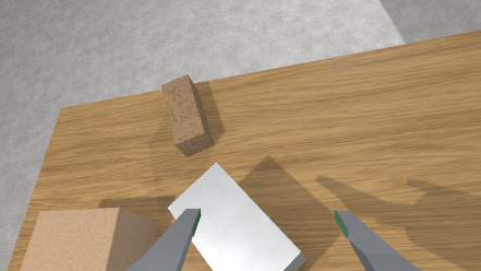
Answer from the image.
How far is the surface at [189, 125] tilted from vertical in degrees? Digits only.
90

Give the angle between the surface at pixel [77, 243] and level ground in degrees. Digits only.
0

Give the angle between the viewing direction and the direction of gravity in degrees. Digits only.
31

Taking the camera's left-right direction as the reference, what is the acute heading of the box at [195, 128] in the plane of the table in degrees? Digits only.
72

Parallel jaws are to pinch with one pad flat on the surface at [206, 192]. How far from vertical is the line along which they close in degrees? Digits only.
0

